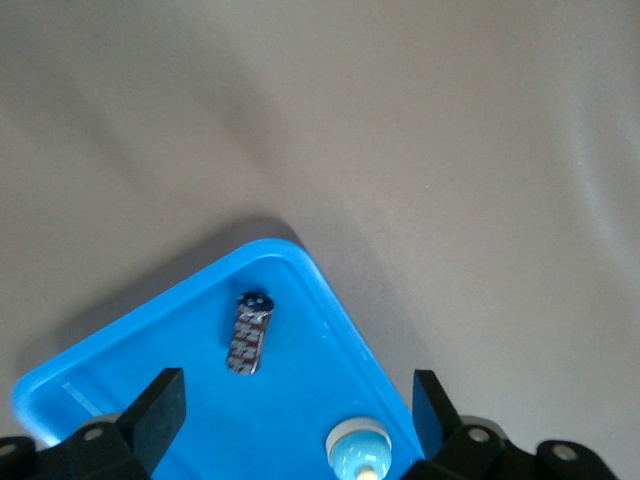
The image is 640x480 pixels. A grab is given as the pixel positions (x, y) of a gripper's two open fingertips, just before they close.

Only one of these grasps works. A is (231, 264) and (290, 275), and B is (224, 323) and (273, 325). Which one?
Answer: B

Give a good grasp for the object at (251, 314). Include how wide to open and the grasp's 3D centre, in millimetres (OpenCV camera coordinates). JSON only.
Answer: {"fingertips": [[220, 322], [277, 331]], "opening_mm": 47, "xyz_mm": [-62, 69, 322]}

